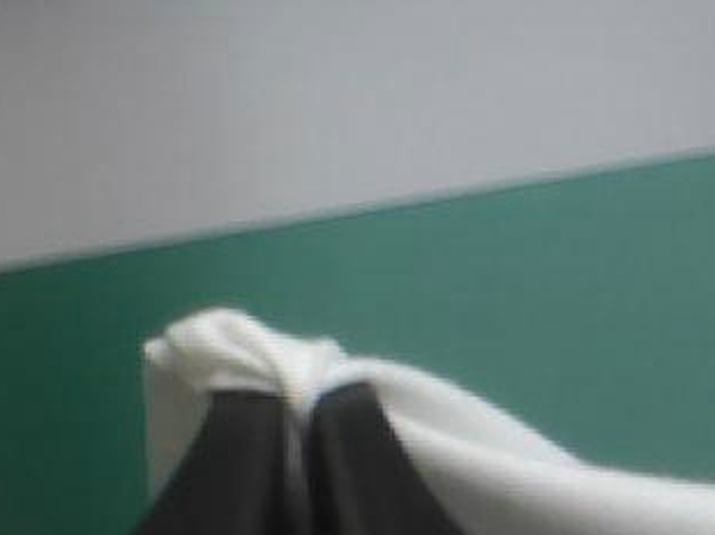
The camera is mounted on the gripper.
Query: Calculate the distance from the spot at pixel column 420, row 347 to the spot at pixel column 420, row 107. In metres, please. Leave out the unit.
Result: 1.69
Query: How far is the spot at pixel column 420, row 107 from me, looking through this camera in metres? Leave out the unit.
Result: 2.35
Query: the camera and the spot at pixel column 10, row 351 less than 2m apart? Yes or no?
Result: Yes.
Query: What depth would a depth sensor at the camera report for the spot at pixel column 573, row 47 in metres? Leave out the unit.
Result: 2.46
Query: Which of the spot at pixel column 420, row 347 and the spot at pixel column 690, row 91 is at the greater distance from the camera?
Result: spot at pixel column 690, row 91
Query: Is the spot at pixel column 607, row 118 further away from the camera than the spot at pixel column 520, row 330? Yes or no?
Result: Yes.
